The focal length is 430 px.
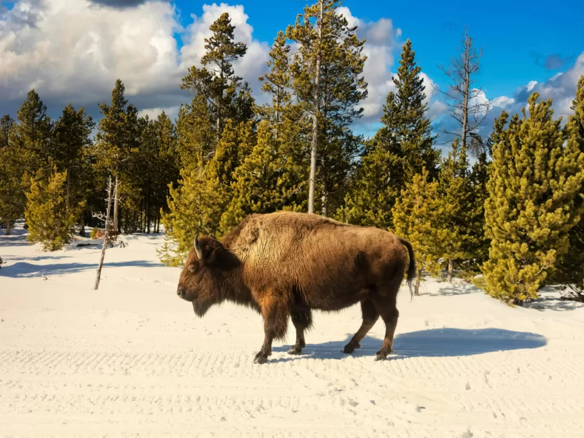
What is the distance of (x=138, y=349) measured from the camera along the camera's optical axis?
23.8 ft

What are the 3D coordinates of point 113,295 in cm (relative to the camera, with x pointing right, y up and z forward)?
(-588, -253, 1425)

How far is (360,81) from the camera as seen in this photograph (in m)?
22.0

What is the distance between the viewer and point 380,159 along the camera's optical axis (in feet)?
85.2

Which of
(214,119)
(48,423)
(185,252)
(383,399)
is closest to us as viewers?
(48,423)

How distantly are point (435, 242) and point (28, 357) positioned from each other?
18.2 m

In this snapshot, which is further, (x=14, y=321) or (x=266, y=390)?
(x=14, y=321)

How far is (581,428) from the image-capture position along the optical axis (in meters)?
4.63

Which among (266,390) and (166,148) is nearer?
(266,390)

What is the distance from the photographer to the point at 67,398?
5.05m

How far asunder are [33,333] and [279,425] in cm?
616

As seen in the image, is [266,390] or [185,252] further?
[185,252]

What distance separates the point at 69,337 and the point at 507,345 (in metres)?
8.28

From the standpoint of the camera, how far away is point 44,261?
2893 centimetres

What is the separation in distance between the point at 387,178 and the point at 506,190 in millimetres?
10118

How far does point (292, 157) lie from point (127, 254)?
1474 centimetres

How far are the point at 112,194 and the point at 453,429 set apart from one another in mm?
42288

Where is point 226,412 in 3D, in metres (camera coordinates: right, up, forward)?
(-0.72, -2.13, 4.74)

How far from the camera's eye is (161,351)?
23.5ft

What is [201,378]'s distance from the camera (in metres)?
5.87

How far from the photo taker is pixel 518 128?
58.3 ft

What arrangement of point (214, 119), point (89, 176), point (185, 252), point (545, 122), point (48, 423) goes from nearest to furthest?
point (48, 423) < point (545, 122) < point (185, 252) < point (214, 119) < point (89, 176)

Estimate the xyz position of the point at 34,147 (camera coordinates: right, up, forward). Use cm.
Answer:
(-2428, 676, 4082)
